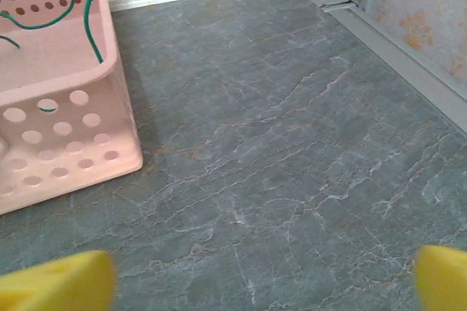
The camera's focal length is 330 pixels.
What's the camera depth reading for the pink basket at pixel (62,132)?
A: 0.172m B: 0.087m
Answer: A
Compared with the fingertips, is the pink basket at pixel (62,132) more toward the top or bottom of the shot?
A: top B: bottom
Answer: A
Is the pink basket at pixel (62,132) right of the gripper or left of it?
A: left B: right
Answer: A
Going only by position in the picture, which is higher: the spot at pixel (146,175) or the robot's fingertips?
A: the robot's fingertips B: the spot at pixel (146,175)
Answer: B
